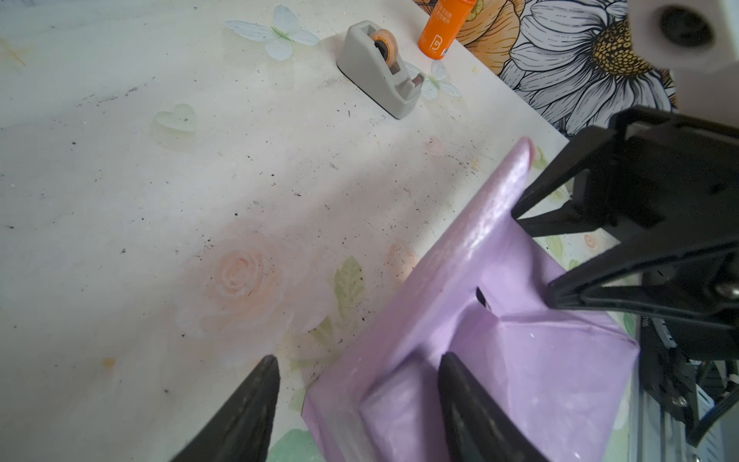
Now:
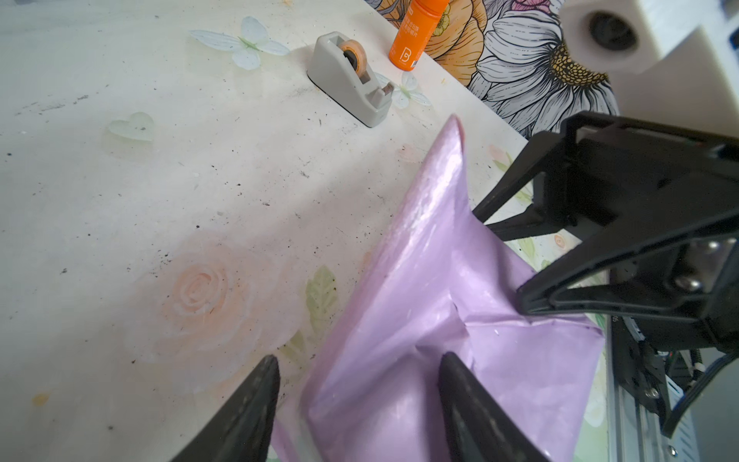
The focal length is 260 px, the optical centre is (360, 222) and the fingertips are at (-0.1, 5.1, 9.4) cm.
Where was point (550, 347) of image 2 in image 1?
[584, 354]
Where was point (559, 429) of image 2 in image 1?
[589, 434]
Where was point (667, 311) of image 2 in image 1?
[702, 316]
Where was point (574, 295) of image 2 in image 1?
[606, 293]
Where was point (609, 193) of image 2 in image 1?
[656, 195]
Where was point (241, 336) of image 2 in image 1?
[276, 318]
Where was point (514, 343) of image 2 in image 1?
[549, 348]
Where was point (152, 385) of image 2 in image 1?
[200, 356]
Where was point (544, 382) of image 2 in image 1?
[576, 388]
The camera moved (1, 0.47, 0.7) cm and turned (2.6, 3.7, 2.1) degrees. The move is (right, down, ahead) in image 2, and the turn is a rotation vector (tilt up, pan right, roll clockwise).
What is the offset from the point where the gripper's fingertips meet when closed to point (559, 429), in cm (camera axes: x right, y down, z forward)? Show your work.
In image 1: (589, 434)
Lens distortion: small, but non-square pixels can throw off triangulation
Depth by eye ≈ 9.9 cm
Right of the camera ≈ 7.6 cm
Down from the camera ≈ 7.4 cm
Offset = (right, down, depth) − fingertips = (7.6, 7.4, 9.9) − (-0.1, 5.1, 9.4) = (7.7, 2.3, 0.5) cm
Is that point where the fingertips would close? no
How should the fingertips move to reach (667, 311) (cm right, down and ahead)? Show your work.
In image 1: (702, 316)
Lens distortion: small
With the camera's turn undone = (702, 316) rotated by (-2.6, -3.7, -2.1) degrees = (668, 310)
Parallax in x = 668 − 667 = 1 px, too small to triangulate
Depth by eye ≈ 11.9 cm
Right of the camera ≈ 14.1 cm
Down from the camera ≈ 3.8 cm
Offset = (right, down, depth) − fingertips = (14.1, 3.8, 11.9) − (-0.1, 5.1, 9.4) = (14.2, -1.3, 2.5) cm
Is that point where the fingertips would close? no
